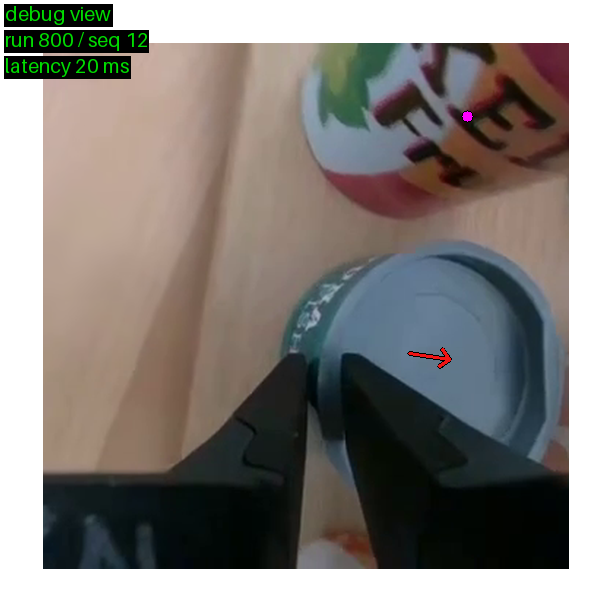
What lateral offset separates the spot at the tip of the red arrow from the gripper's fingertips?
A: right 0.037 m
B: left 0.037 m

A

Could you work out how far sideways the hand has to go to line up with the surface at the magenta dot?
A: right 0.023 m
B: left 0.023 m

A

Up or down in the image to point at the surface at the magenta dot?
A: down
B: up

B

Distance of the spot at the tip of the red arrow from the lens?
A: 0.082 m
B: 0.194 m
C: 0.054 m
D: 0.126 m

D

